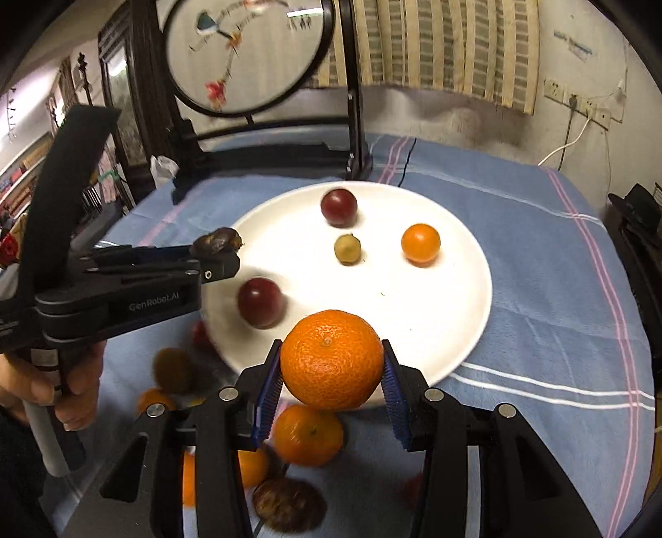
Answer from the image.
depth to the spot at pixel (261, 453): 12.8 centimeters
the spot at pixel (158, 195) depth: 43.8 centimeters
depth to the spot at pixel (289, 378): 9.5 centimeters
camera-to-spot at pixel (490, 200) distance: 31.6 centimeters
depth at the spot at pixel (229, 414): 6.6 centimeters
larger camera distance the spot at pixel (531, 358) or the spot at pixel (410, 469): the spot at pixel (531, 358)
point-to-point distance the spot at pixel (410, 469)–the spot at pixel (490, 200): 36.0 centimeters
